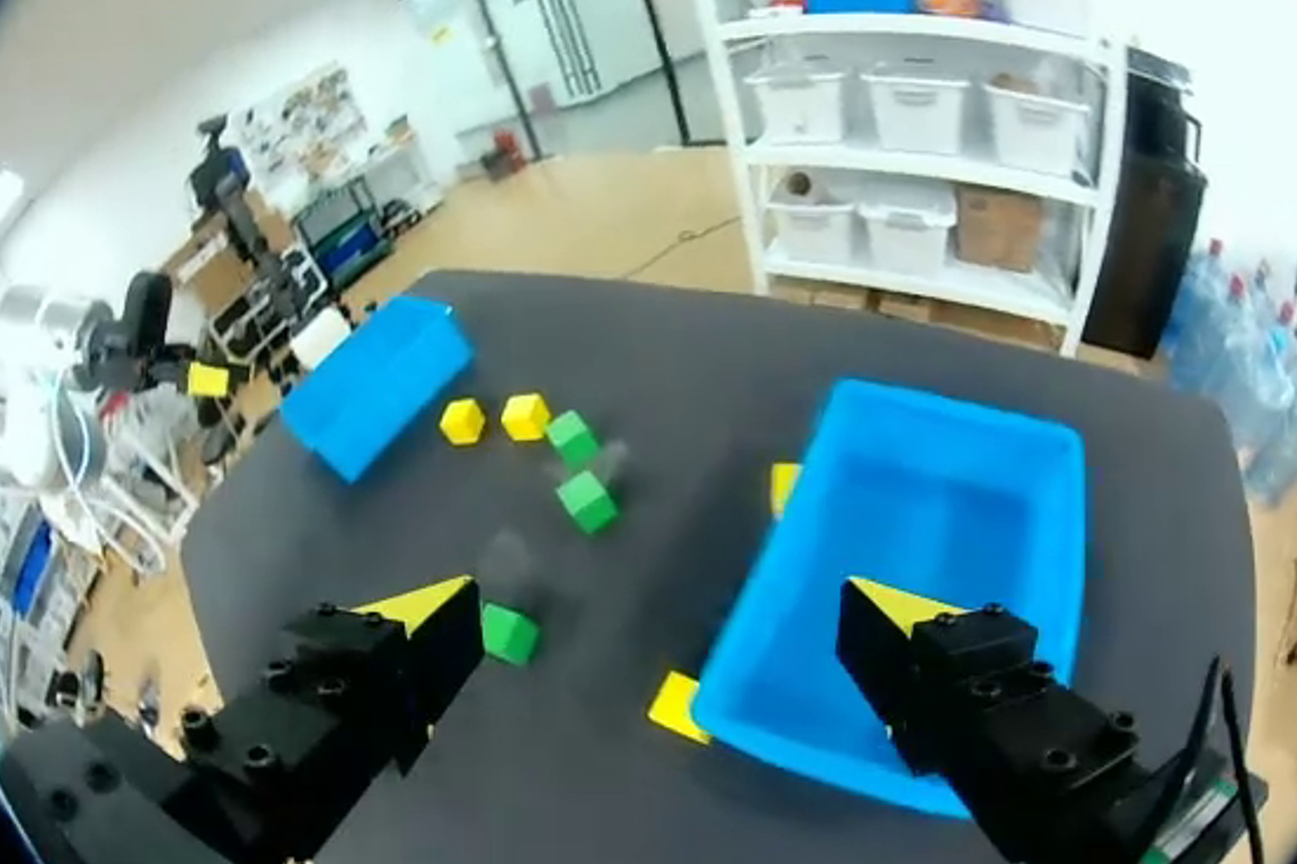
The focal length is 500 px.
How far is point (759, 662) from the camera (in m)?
0.26
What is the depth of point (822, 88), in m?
1.15
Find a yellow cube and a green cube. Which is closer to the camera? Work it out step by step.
Yellow cube: at (528, 415), depth ~ 42.5 cm
Green cube: at (584, 497), depth ~ 34.8 cm
Compare the depths: 34.8 < 42.5
Closer: green cube
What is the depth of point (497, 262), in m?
2.56
